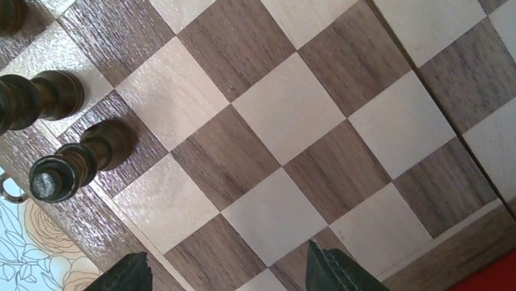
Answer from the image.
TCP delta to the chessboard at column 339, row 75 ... 3.6 cm to the right, 3.8 cm up, 5.7 cm forward
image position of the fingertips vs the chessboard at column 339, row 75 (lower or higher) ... lower
